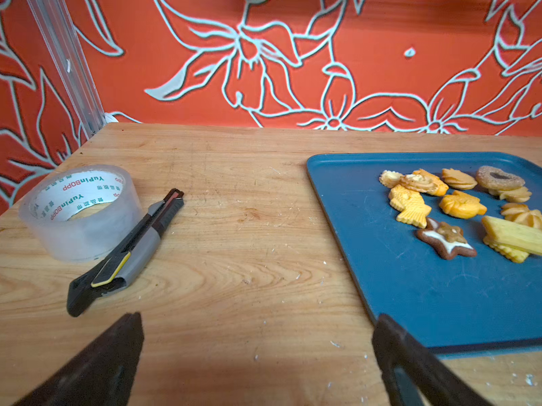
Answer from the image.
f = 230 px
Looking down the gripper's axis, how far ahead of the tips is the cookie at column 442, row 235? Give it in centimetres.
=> 13.0
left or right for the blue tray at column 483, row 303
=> right
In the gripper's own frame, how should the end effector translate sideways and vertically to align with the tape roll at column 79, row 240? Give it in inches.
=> left: 6.3, down: 1.4
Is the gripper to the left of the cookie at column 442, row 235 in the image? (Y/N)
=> Y
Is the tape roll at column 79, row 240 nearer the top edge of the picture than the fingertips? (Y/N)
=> Y
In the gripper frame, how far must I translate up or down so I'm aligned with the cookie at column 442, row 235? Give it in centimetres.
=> down: 5.3
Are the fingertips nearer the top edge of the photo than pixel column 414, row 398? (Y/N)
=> Y
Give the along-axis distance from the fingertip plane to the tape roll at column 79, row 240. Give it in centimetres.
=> 10.2
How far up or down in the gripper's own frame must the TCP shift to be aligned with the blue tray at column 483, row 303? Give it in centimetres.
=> down: 7.9
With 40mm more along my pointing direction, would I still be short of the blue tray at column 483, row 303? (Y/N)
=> Y
